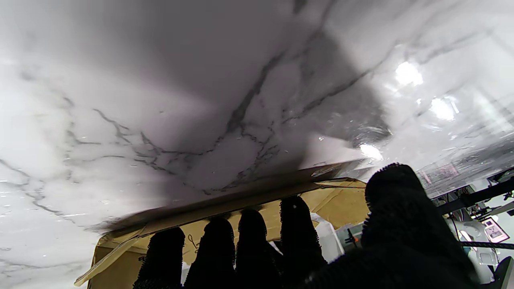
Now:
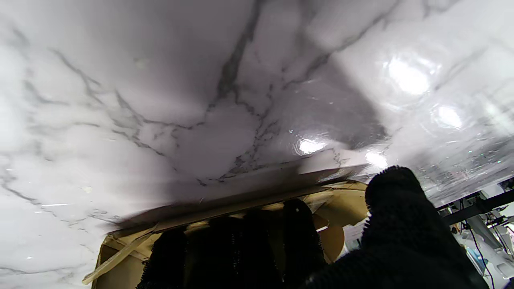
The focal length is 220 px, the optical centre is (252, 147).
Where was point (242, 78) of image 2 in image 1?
[248, 118]
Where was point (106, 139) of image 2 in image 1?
[127, 166]
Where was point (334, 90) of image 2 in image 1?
[327, 121]
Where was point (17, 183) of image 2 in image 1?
[45, 200]
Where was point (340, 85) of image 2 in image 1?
[333, 117]
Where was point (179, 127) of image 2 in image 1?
[191, 154]
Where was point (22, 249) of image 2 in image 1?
[39, 249]
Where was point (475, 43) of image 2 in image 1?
[452, 81]
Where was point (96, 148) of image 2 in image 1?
[119, 172]
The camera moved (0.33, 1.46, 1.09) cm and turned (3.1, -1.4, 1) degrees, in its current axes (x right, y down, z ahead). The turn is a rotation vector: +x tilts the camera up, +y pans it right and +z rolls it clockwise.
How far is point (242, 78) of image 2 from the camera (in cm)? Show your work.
In image 1: (248, 118)
Lens distortion: small
Corrected for the turn = (248, 118) rotated by (-3.1, 1.4, -1) degrees = (253, 130)
Parallax in y = 130 - 78 = 52 px
Pixels from centre = 130 - 147 = -17 px
Depth = (focal length * move down - pixels from centre * move ahead) / parallax = (220 * 1.46 - (-17) * 1.09) / 52 = (321.2 - (-18.53)) / 52 = 339.73 / 52 = 6.5 cm
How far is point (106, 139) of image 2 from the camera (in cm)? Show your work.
In image 1: (127, 166)
Lens distortion: small
Corrected for the turn = (127, 166) rotated by (-3.1, 1.4, -1) degrees = (134, 180)
Parallax in y = 180 - 139 = 41 px
Pixels from centre = 180 - 147 = 33 px
Depth = (focal length * move down - pixels from centre * move ahead) / parallax = (220 * 1.46 - 33 * 1.09) / 41 = (321.2 - 35.97) / 41 = 285.23 / 41 = 7.0 cm
